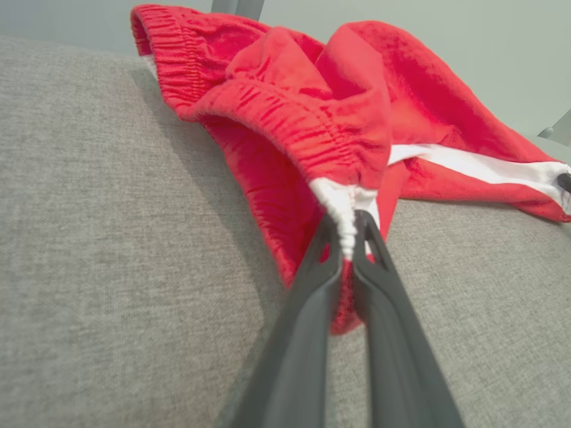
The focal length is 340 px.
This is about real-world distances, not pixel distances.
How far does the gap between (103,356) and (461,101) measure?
0.722 ft

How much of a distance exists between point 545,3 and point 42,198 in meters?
0.850

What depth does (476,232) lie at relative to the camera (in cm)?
18.2

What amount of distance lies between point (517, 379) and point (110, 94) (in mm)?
220

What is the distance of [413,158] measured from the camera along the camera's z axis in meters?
0.195

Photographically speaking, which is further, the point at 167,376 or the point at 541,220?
the point at 541,220

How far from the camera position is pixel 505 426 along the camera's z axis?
111 mm

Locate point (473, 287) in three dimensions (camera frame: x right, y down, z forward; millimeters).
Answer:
(91, 36, 152)

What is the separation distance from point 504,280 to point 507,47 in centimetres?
70.7

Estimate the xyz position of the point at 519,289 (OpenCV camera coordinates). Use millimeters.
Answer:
(124, 40, 162)

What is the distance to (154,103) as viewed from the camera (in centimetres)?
17.2

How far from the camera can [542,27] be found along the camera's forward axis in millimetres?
612

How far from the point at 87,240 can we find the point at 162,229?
22 mm

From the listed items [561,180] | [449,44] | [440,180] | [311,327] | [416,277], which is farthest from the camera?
[449,44]

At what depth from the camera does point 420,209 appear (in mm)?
179

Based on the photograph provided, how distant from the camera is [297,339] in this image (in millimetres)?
65

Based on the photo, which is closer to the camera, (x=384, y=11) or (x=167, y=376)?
(x=167, y=376)

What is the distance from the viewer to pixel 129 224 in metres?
0.120

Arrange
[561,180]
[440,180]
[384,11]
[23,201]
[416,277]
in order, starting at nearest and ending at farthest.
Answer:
[23,201]
[416,277]
[440,180]
[561,180]
[384,11]

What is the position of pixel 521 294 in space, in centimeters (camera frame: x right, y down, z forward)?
(12.4, 4.3, 16.0)

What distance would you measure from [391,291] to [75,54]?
0.196 metres

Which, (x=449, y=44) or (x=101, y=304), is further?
(x=449, y=44)

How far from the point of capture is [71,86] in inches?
6.37
